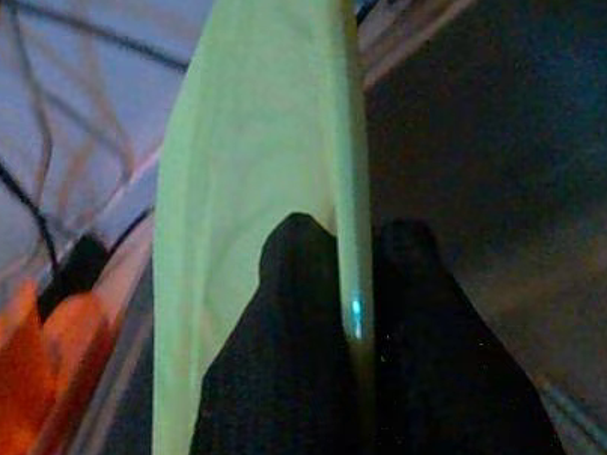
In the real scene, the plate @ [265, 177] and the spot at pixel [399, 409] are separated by 4.3 inches, point to point.
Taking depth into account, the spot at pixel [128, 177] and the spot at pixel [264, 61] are 15.8 inches apart.
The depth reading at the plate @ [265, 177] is 6.5 inches.
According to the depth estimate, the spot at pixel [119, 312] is 17.1 inches from the camera.
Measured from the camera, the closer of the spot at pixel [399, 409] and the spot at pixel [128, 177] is the spot at pixel [399, 409].
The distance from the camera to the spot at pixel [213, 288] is 8.1 inches.
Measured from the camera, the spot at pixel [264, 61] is 6.4 inches away.
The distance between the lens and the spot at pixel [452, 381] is 2.4 inches.
